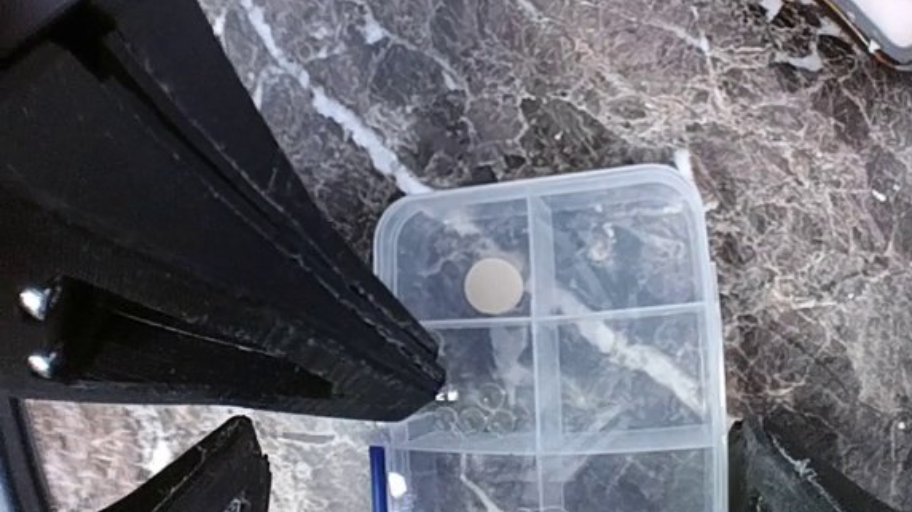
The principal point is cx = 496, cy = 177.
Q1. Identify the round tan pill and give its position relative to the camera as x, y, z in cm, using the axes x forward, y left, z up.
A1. (12.0, 0.0, -2.4)

